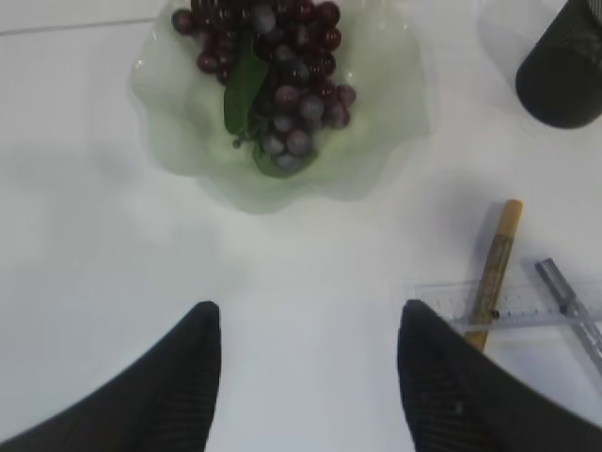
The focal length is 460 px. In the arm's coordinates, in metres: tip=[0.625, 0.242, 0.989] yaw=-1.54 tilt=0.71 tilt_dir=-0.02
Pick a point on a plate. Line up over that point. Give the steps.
Plate: pixel (376, 141)
Where the gripper would land: (290, 360)
Error right in the image: about 0.066 m
Error up in the image: about 0.166 m
Image right, in the arm's axes = (cos(yaw), sin(yaw)) = (cos(-1.54), sin(-1.54)) = (0.031, -1.000)
Image up, in the arm's axes = (-sin(yaw), cos(yaw)) = (1.000, 0.031)
Move = error right * image right + error up * image up = 0.066 * (0.031, -1.000) + 0.166 * (1.000, 0.031) = (0.168, -0.061) m
Goal = tip + move = (0.625, 0.242) + (0.168, -0.061) = (0.793, 0.181) m
Distance to move = sqrt(0.168^2 + (-0.061)^2) = 0.179 m
Lined up to begin with (within 0.02 m)? 0.179 >= 0.02, so no
